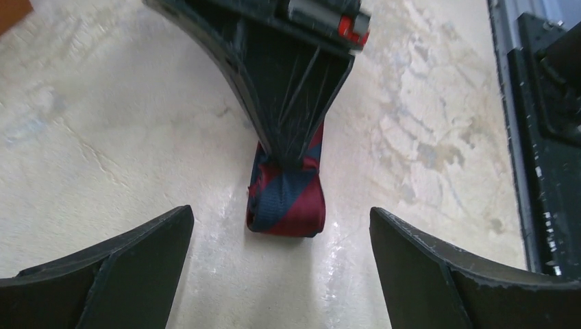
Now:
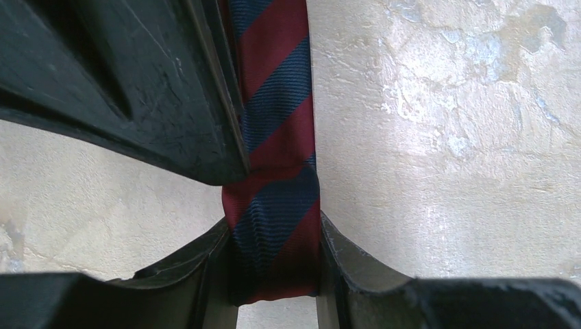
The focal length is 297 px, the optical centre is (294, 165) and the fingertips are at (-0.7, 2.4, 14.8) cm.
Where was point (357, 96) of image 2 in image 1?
[356, 141]
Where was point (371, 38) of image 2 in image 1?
[372, 118]
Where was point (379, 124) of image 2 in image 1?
[366, 160]
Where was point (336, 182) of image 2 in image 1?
[330, 181]
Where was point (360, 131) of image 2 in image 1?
[353, 158]
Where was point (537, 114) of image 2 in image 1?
[450, 195]
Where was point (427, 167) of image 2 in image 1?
[388, 197]
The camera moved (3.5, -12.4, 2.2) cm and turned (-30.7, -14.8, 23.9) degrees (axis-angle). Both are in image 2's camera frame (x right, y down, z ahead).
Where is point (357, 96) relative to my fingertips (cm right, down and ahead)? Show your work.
In image 1: (356, 141)
Lens distortion: small
Without the rotation = (356, 141) rotated by (30.7, 14.8, -23.9) degrees = (408, -110)
Shift in y = -110 − 96 = -206 px
Pixels from centre = -110 − 165 = -275 px
Depth = (focal length × move down − pixels from centre × move ahead) / shift = (297 × (-12.4) − (-275) × 2.2) / (-206) = (-3682.8 − (-605)) / (-206) = -3077.8 / (-206) = 14.9 cm
Right of the camera = (x − centre x) × depth / focal length = (357 − 294) × 14.9 / 297 = 3.2 cm
Down from the camera = (y − centre y) × depth / focal length = (96 − 165) × 14.9 / 297 = -3.5 cm
From the fingertips = (right, down, depth) − fingertips = (3.2, -3.5, 14.9) − (-0.7, 2.4, 14.8) = (3.9, -5.9, 0.1) cm
Would closing now pinch that exact spot? no
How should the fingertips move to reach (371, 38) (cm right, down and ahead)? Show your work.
In image 1: (372, 118)
Lens distortion: small
Without the rotation = (372, 118) rotated by (30.7, 14.8, -23.9) degrees = (423, -166)
Shift in y = -166 − 38 = -204 px
Pixels from centre = -166 − 165 = -331 px
Depth = (focal length × move down − pixels from centre × move ahead) / shift = (297 × (-12.4) − (-331) × 2.2) / (-204) = (-3682.8 − (-728.2)) / (-204) = -2954.6 / (-204) = 14.5 cm
Right of the camera = (x − centre x) × depth / focal length = (371 − 294) × 14.5 / 297 = 3.8 cm
Down from the camera = (y − centre y) × depth / focal length = (38 − 165) × 14.5 / 297 = -6.2 cm
From the fingertips = (right, down, depth) − fingertips = (3.8, -6.2, 14.5) − (-0.7, 2.4, 14.8) = (4.5, -8.6, -0.3) cm
Would closing now pinch that exact spot? no
